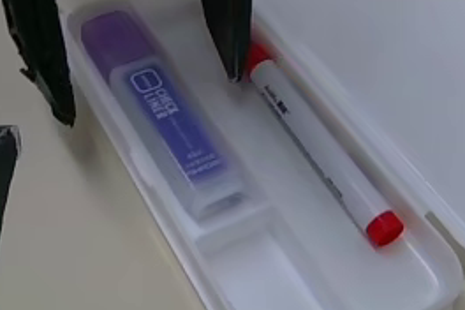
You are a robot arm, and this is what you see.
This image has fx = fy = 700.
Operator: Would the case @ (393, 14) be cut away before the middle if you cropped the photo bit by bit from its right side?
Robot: yes
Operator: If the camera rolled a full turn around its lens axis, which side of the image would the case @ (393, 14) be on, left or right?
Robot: right
